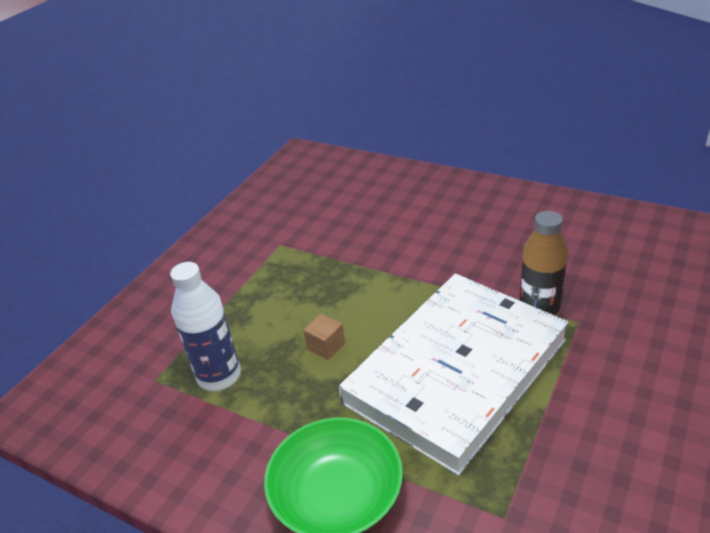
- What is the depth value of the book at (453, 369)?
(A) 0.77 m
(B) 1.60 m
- (A)
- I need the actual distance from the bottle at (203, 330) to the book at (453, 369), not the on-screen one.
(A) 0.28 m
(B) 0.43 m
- (A)
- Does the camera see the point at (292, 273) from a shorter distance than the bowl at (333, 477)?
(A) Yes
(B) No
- (B)
